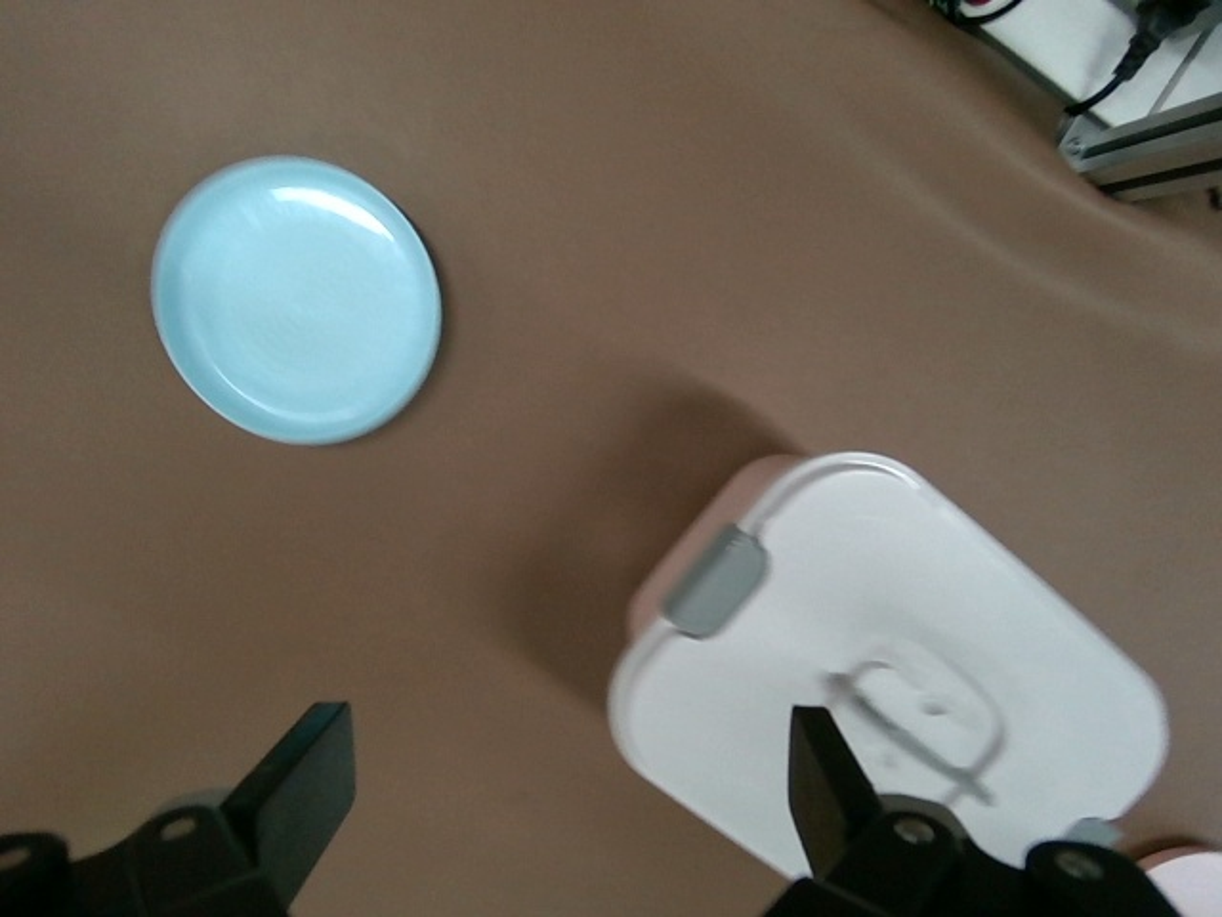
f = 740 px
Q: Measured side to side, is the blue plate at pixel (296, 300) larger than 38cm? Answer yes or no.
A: no
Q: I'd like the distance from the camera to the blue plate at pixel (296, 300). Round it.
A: ~50cm
